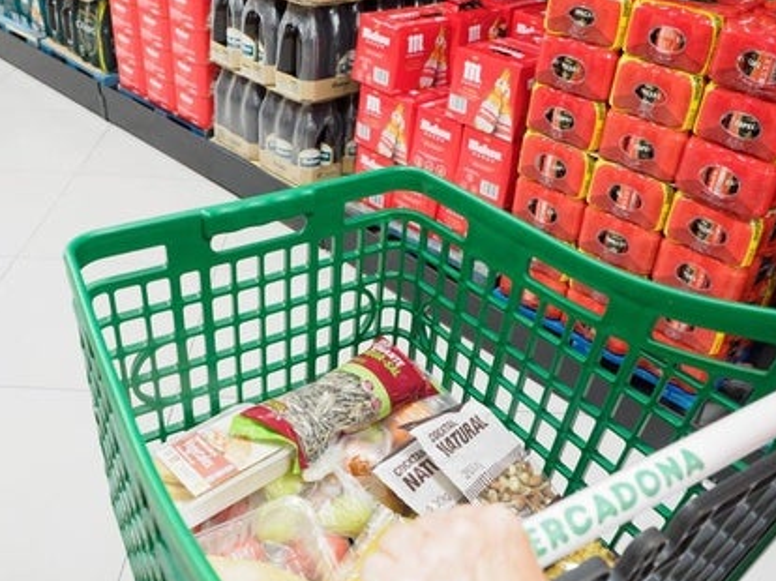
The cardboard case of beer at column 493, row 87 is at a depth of 2.44m.
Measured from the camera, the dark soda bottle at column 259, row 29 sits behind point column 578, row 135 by 0.65m.
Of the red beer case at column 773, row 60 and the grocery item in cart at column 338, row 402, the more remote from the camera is the red beer case.
